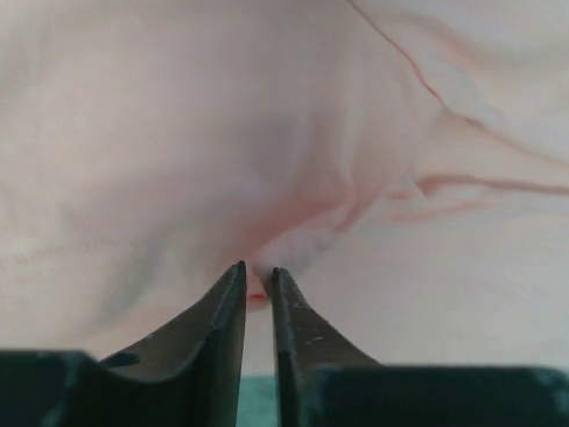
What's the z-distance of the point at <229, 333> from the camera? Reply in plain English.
About 10.3 centimeters.
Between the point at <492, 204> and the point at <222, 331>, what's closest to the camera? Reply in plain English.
I'd say the point at <222, 331>.
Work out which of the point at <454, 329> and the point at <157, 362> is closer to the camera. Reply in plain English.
The point at <157, 362> is the nearer one.
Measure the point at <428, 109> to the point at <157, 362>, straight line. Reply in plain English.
Estimated: 15.7 centimeters.
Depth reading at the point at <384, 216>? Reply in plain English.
I'd say 20.1 centimeters.
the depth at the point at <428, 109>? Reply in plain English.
19.0 centimeters or so.
